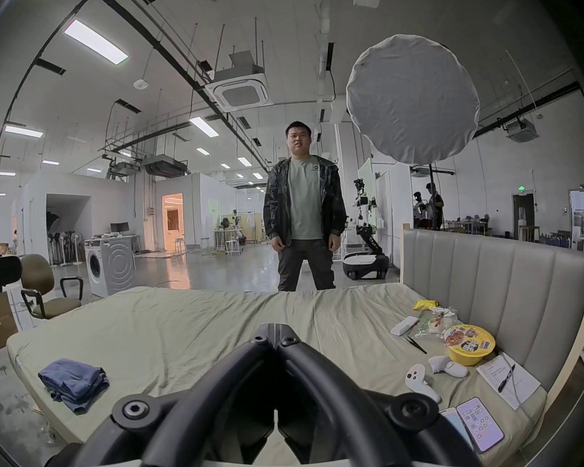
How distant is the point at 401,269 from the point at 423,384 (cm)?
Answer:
94.1 centimetres.
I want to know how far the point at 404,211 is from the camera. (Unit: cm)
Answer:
276.8 centimetres.
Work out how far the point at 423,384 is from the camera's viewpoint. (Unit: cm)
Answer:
34.0 centimetres.
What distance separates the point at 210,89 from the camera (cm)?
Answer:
272.0 centimetres.
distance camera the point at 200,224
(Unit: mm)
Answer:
6932 millimetres.
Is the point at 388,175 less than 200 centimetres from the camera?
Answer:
No.
